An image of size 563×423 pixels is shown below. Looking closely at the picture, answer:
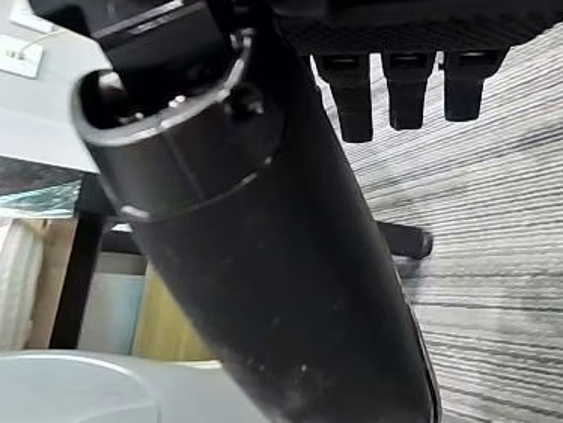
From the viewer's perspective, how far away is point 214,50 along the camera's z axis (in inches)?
2.35

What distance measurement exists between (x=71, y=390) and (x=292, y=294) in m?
0.092

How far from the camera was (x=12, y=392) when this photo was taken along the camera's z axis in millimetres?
138

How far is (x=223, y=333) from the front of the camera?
8.0 cm

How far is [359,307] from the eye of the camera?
80 mm

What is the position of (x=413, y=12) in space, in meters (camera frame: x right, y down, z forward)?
(0.017, -0.026, 0.056)

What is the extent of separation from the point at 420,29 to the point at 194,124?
0.119ft

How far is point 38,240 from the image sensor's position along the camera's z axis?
0.335 meters

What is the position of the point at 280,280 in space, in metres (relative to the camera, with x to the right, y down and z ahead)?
(0.000, 0.011, 0.074)

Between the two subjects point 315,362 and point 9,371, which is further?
point 9,371

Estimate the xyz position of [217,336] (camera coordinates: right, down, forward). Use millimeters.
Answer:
(-10, 21, 81)

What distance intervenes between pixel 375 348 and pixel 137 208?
4.8 centimetres

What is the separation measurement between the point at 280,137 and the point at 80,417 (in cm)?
10.2

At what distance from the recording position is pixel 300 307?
7.7cm

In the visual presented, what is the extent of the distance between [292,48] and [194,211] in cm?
2.8

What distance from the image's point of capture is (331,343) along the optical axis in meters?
0.081

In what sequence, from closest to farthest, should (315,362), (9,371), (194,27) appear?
(194,27)
(315,362)
(9,371)

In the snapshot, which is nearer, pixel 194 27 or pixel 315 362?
pixel 194 27

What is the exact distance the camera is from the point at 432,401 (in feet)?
0.333

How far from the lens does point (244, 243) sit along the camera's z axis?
0.070 meters

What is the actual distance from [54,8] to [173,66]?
0.017 m

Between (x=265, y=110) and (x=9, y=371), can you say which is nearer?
(x=265, y=110)

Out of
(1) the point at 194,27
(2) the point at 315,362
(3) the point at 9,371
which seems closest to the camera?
(1) the point at 194,27
